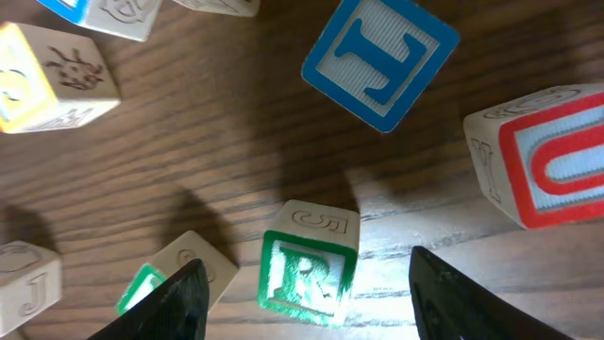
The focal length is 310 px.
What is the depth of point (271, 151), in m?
0.123
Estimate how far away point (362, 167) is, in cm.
11.6
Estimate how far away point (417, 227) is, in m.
0.116
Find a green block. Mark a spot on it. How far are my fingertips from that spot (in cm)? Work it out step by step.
Where the fingertips would meet: at (298, 281), depth: about 9.5 cm
Green block: at (307, 265), depth: about 9.6 cm
Ahead = object depth - fingertip depth = 9.6 - 9.5 = 0.1 cm
Right of the fingertips: about 0.3 cm
Down from the fingertips: about -0.5 cm
Total distance = sqrt(ahead^2 + right^2 + down^2) = sqrt(0.1^2 + 0.3^2 + (-0.5)^2) = 0.6 cm
